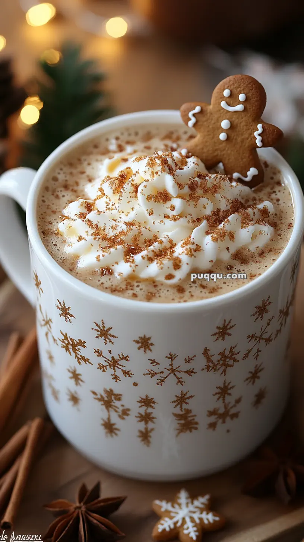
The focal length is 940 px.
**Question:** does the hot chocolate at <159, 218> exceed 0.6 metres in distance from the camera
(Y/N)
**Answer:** N.

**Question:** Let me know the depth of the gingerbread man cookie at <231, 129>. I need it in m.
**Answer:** 0.327 metres.

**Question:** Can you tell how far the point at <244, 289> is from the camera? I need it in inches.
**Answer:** 11.5 inches.

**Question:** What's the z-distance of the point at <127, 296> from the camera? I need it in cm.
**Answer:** 29.4 centimetres.

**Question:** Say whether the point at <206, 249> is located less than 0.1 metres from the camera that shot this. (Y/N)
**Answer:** N.

